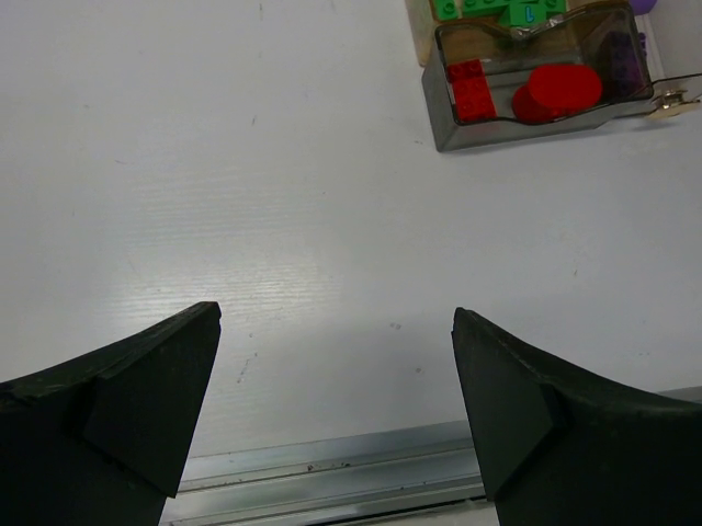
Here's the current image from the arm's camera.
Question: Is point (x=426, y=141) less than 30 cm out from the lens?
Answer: No.

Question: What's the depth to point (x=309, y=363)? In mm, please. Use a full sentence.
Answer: From the lens, point (x=309, y=363) is about 349 mm away.

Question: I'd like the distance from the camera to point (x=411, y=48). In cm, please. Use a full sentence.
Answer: The camera sees point (x=411, y=48) at a depth of 38.6 cm.

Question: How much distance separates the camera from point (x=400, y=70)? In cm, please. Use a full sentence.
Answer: Point (x=400, y=70) appears at a camera distance of 38.3 cm.

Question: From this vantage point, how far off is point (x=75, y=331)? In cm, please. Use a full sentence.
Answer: Point (x=75, y=331) has a depth from the camera of 33.9 cm.

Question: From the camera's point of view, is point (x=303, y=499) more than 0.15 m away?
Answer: Yes.

